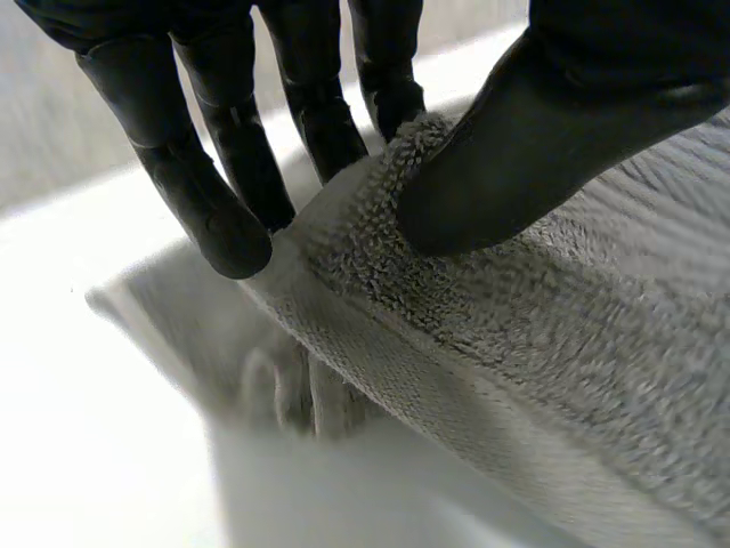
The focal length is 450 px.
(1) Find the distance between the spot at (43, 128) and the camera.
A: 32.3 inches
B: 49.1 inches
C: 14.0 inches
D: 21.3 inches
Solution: D
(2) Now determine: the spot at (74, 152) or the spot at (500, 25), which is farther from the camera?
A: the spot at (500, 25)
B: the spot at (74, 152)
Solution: A
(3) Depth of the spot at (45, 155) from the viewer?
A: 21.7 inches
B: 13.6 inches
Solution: A
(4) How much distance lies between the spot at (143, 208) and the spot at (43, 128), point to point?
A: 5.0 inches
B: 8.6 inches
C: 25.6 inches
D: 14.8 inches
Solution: B
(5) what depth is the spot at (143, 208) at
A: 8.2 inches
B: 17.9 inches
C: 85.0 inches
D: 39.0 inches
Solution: B
